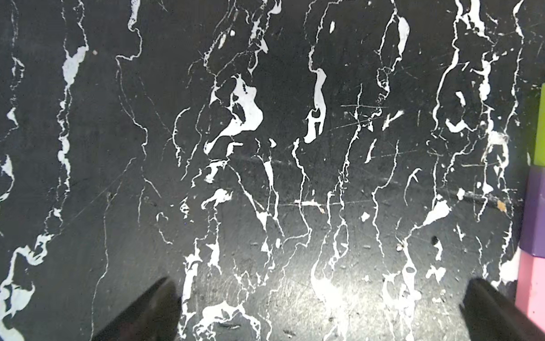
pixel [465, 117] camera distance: 20.6 cm
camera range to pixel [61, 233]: 25.3 cm
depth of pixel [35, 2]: 23.9 cm
